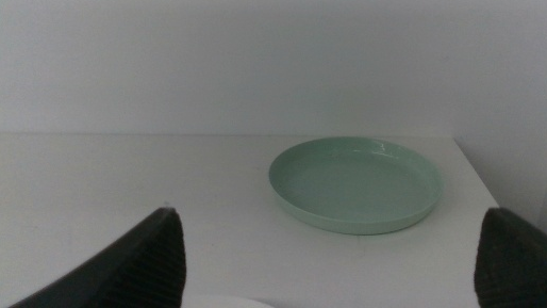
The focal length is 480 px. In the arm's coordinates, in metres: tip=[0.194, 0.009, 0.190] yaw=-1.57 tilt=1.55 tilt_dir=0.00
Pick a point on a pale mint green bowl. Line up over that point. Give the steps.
Pale mint green bowl: pixel (355, 184)
Spot straight below the gripper: below the picture
Error right in the picture: about 0.056 m
Error up in the picture: about 0.382 m
Picture right, in the arm's axes = (cos(yaw), sin(yaw)) = (cos(-1.57), sin(-1.57)) = (0.001, -1.000)
Picture up, in the arm's axes = (-sin(yaw), cos(yaw)) = (1.000, 0.001)
Move = error right * picture right + error up * picture up = 0.056 * (0.001, -1.000) + 0.382 * (1.000, 0.001) = (0.382, -0.056) m
New position = tip + move = (0.194, 0.009) + (0.382, -0.056) = (0.576, -0.047) m
Distance to move = sqrt(0.382^2 + (-0.056)^2) = 0.386 m
Lined up to begin with (within 0.02 m)? 0.386 >= 0.02, so no
